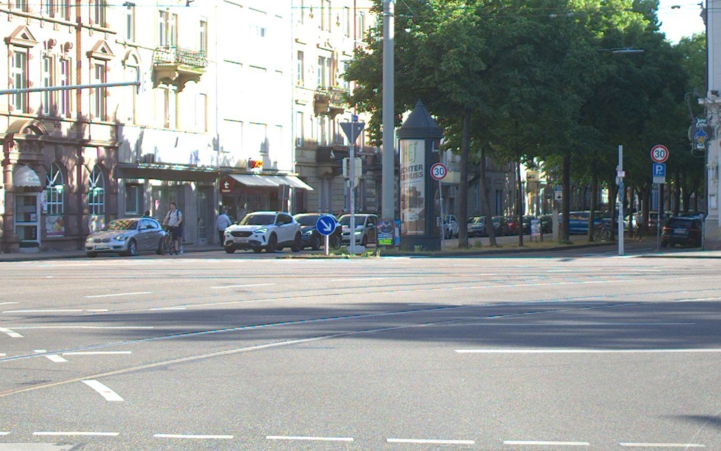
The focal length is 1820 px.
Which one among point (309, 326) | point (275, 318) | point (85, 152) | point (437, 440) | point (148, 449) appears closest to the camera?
point (148, 449)

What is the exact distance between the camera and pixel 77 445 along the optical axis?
1050cm

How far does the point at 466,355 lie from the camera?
1662 cm

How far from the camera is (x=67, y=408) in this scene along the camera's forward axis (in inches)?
482

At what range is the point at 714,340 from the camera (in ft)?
60.5

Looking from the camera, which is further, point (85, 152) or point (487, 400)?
point (85, 152)

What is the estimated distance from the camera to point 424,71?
7116 cm

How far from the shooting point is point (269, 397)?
13130 millimetres

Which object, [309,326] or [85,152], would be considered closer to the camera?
[309,326]

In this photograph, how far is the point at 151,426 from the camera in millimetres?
11389

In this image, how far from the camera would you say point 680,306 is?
2346 centimetres

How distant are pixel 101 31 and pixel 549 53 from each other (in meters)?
18.4

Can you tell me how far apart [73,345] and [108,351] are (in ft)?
2.21

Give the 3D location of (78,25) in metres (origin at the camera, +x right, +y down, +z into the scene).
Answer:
(-11.20, -7.88, 72.28)

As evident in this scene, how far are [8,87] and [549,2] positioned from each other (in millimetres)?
20671

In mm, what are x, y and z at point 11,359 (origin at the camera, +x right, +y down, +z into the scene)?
(-3067, 1169, 16029)

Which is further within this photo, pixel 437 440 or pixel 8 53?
pixel 8 53

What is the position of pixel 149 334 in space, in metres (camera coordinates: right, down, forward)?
(-2.18, 1.12, 18.86)

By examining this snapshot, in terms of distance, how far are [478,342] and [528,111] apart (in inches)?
2167

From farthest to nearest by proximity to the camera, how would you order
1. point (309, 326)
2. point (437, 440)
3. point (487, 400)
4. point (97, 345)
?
point (309, 326) > point (97, 345) > point (487, 400) > point (437, 440)

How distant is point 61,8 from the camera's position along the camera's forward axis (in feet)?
234

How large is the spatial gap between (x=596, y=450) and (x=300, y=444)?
1.75m

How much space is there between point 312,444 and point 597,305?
43.9 feet
